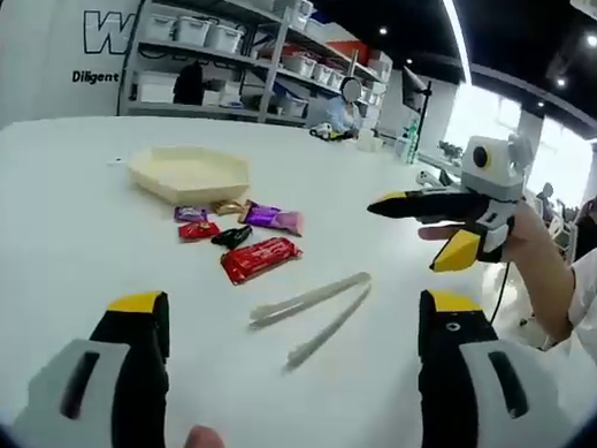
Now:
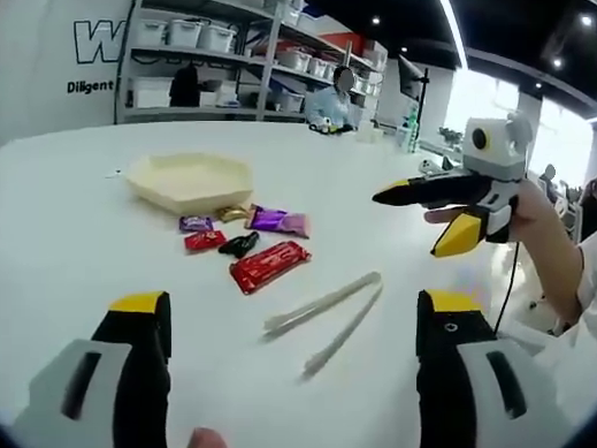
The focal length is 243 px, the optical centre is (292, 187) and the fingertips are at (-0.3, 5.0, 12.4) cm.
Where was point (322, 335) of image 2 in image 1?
[308, 329]
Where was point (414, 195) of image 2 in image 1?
[410, 208]
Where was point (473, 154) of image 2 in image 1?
[473, 173]
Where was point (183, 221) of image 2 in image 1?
[178, 211]
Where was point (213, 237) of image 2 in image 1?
[206, 228]
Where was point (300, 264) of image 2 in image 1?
[291, 259]
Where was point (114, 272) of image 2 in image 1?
[108, 256]
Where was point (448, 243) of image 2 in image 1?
[446, 258]
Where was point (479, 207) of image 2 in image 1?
[477, 225]
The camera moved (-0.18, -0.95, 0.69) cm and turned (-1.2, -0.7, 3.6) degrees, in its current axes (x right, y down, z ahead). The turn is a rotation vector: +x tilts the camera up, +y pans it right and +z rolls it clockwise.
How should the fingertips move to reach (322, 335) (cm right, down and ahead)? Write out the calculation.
Same point in image 1: (308, 329)
Lens distortion: too large to triangulate
Depth ≈ 17.4 cm
Right of the camera ≈ 2.4 cm
Down from the camera ≈ 12.3 cm
Offset = (right, down, depth) - fingertips = (2.4, 12.3, 17.4) - (-0.3, 5.0, 12.4) = (2.7, 7.3, 5.0) cm
Between the fingers? no
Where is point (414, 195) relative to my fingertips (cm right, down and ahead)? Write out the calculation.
Same point in image 1: (410, 208)
Lens distortion: small
With the camera's turn undone = (410, 208) rotated by (1.2, 0.7, -3.6) degrees = (414, 195)
Parallax in x = 414 - 414 = 0 px, too small to triangulate
Depth ≈ 25.8 cm
Right of the camera ≈ 14.2 cm
Down from the camera ≈ 0.9 cm
Offset = (right, down, depth) - fingertips = (14.2, 0.9, 25.8) - (-0.3, 5.0, 12.4) = (14.5, -4.1, 13.4) cm
Between the fingers? no
